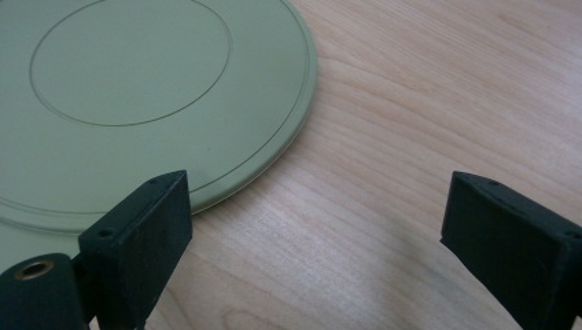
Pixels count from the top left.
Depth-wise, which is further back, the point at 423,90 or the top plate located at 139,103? The point at 423,90, I'd say.
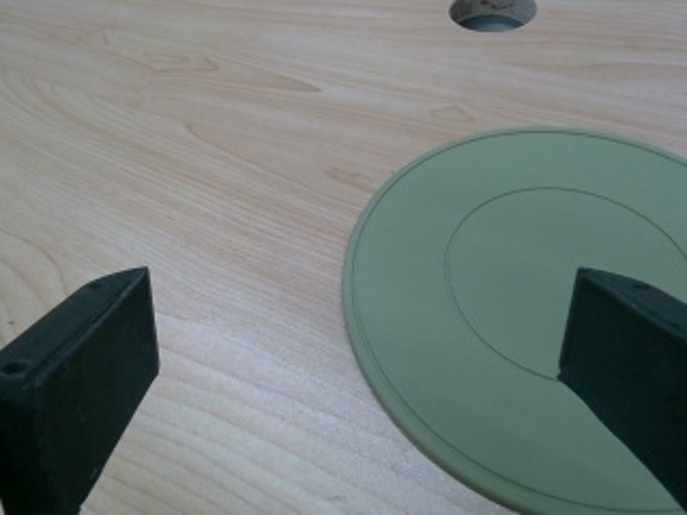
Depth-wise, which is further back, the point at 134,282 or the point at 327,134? The point at 327,134, I'd say.
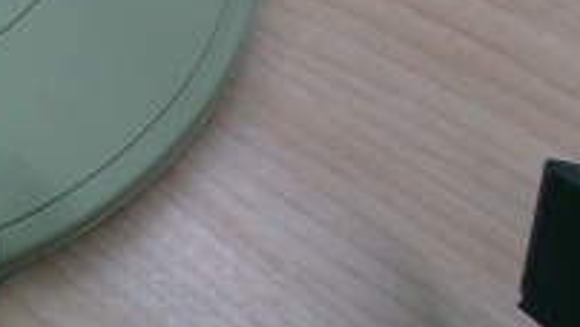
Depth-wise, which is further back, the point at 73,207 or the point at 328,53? The point at 328,53, I'd say.
